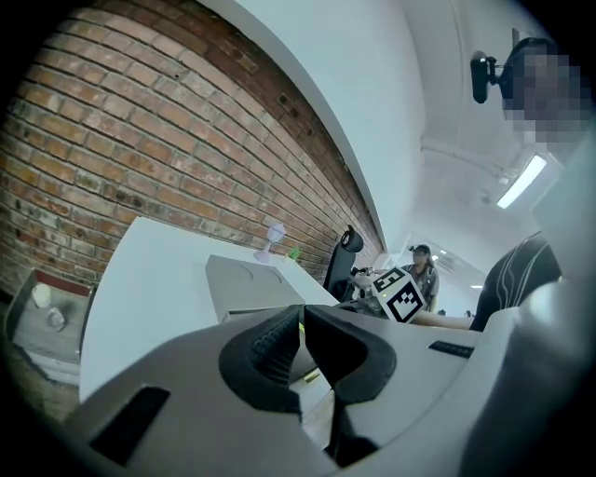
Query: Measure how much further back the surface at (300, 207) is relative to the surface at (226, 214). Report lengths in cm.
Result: 22.6 cm
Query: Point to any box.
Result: (245, 284)
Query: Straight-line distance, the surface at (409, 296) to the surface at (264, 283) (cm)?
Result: 32.2 cm
